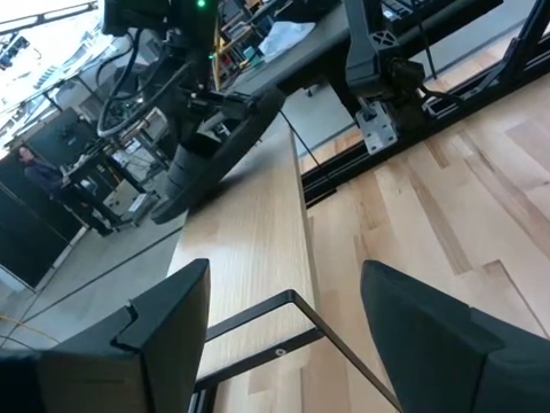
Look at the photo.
### quick q: the shelf at pixel <250, 207> under 70 cm from the cam? True or false?
true

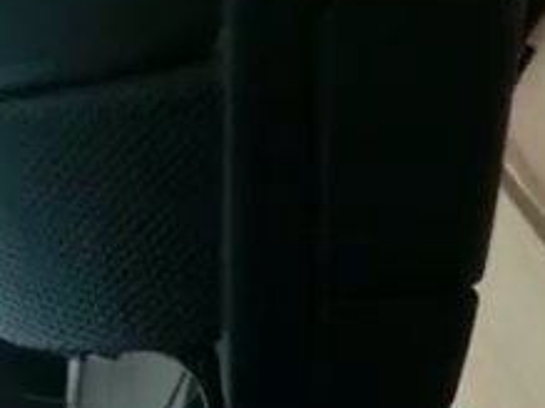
### quick q: the spot at <3, 108> under 20 cm from the cam? True or false?
true

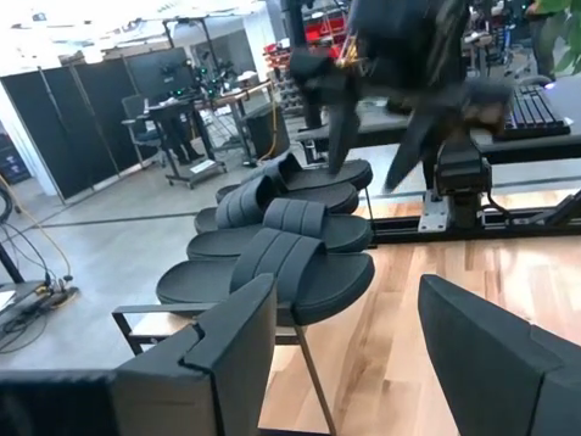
### quick q: the spot at <46, 241> under 600 cm from the cam? True or false?
true

